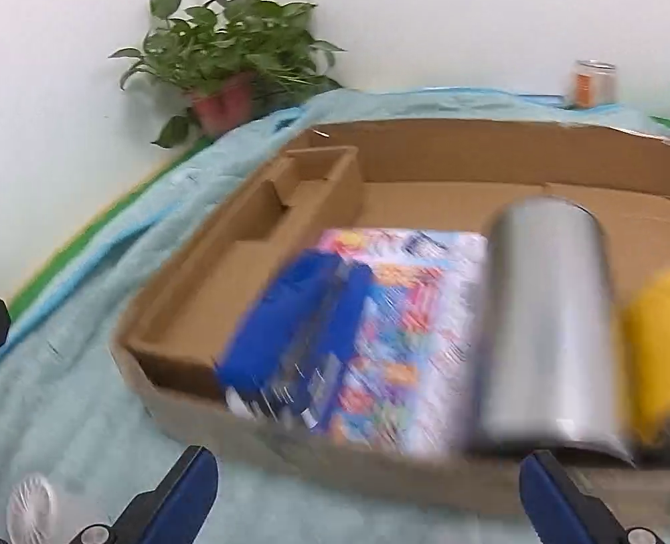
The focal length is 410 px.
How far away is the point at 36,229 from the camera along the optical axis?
591 millimetres

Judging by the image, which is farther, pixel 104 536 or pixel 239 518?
pixel 239 518

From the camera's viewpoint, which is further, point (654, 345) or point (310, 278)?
point (310, 278)

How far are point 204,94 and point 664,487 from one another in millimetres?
846

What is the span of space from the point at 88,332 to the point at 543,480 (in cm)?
38.9

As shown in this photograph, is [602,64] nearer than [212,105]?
Yes

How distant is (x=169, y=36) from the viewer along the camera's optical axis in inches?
25.78

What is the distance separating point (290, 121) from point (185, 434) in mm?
530

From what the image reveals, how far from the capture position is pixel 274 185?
1.186 ft

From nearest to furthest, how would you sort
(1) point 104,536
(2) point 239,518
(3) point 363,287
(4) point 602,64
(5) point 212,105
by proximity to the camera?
(1) point 104,536 → (2) point 239,518 → (3) point 363,287 → (4) point 602,64 → (5) point 212,105

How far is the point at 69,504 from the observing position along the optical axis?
175 millimetres

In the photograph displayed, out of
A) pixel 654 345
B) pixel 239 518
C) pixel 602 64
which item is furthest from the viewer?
pixel 602 64

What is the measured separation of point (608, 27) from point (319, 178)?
65.0 cm

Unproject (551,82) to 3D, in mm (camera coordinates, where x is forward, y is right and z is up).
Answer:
(664, 406, 388)

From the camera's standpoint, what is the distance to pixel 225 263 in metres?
0.300

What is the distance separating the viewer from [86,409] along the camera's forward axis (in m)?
0.273

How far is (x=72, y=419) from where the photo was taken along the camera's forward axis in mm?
268

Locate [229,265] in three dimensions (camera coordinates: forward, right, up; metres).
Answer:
(0.296, -0.077, 0.006)

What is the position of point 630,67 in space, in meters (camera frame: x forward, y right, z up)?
(0.563, 0.539, 0.419)

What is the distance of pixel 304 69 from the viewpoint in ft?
2.556

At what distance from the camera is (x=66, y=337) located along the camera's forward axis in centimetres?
32.8

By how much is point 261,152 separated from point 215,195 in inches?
4.19

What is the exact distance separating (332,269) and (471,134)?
0.764 ft
